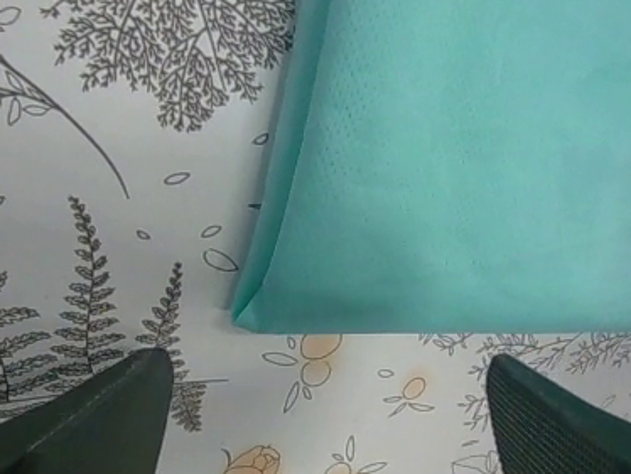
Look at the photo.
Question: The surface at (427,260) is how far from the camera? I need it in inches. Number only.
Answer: 6.3

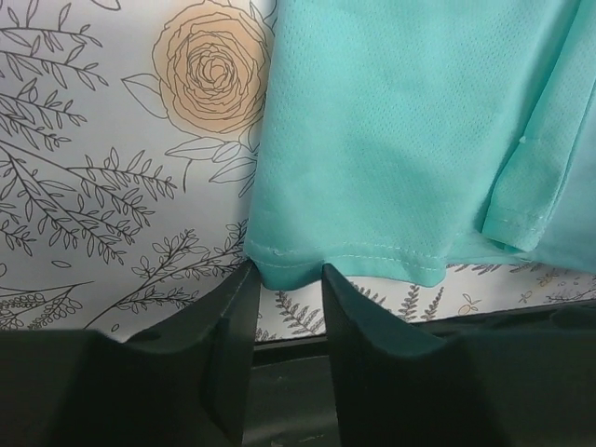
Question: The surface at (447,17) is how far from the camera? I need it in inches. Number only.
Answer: 5.0

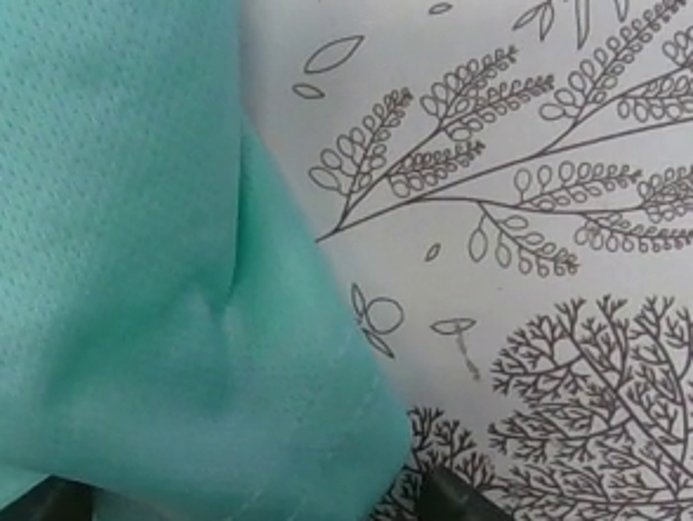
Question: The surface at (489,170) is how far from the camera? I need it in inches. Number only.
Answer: 5.6

